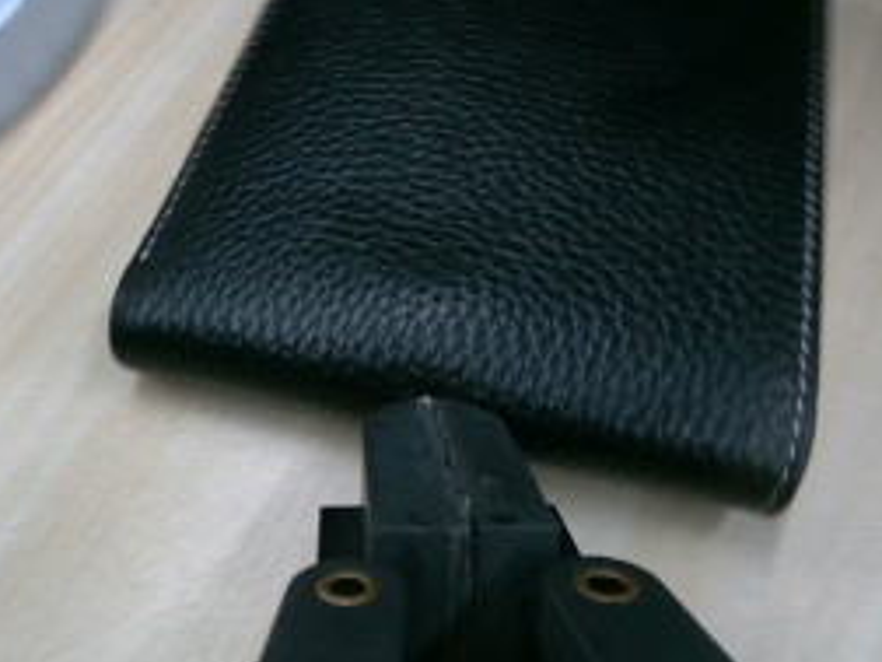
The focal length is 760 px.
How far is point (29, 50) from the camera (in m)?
0.14
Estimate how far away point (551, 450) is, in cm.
10.5
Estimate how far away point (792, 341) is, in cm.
10.5
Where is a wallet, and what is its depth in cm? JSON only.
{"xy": [488, 218], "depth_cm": 11.6}
